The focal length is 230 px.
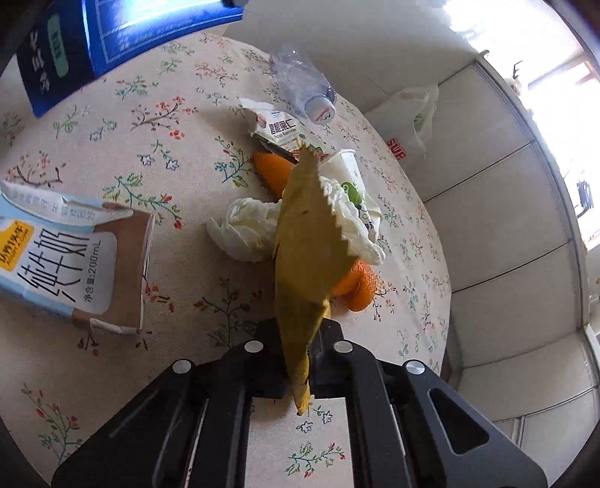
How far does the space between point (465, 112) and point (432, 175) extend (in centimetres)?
31.8

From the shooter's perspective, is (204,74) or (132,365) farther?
(204,74)

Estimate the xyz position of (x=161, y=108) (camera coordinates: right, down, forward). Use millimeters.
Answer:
(-111, -109, 135)

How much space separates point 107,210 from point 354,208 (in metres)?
0.136

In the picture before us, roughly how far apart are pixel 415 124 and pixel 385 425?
34.98 inches

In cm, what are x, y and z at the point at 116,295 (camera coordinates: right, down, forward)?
(-6.7, 1.9, 6.3)

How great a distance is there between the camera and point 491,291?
26.99 inches

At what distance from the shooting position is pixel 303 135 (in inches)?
8.41

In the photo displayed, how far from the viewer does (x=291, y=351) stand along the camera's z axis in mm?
68

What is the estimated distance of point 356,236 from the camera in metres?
0.117

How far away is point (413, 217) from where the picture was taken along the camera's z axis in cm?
36.6

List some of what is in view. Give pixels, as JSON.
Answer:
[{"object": "yellow wrapper", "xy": [308, 255]}]

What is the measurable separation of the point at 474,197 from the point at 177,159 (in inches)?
37.31

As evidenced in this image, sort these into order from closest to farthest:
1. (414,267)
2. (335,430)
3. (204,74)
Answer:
(335,430), (204,74), (414,267)

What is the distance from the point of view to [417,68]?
561 mm

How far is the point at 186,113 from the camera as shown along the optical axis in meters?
0.150

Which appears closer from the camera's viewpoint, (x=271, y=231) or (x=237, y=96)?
(x=271, y=231)

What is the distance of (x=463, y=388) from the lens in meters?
0.652
